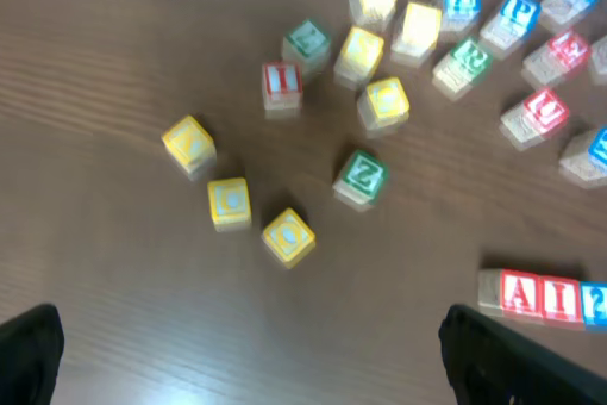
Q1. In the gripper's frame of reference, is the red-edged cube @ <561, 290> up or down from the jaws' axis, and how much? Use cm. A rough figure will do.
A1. down by 12

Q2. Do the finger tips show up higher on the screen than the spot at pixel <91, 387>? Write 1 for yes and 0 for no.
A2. 1

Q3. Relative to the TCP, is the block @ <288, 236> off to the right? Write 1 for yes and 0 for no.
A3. 1

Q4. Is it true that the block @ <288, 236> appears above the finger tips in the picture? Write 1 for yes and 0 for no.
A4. 1

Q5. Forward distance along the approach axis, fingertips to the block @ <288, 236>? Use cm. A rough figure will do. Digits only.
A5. 18

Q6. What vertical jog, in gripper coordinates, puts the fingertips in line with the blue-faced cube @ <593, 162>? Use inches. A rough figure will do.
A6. down by 2

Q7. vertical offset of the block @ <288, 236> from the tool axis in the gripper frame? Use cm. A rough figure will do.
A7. down by 9

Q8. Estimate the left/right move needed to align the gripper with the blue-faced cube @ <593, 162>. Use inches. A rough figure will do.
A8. right by 11

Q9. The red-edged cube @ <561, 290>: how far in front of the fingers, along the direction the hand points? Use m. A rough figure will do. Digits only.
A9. 0.16

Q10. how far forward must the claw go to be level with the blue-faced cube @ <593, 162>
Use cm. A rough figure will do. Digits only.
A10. 22

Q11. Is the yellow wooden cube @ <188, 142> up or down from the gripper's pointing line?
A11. down

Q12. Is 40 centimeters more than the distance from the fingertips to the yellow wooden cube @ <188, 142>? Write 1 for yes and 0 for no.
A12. 1

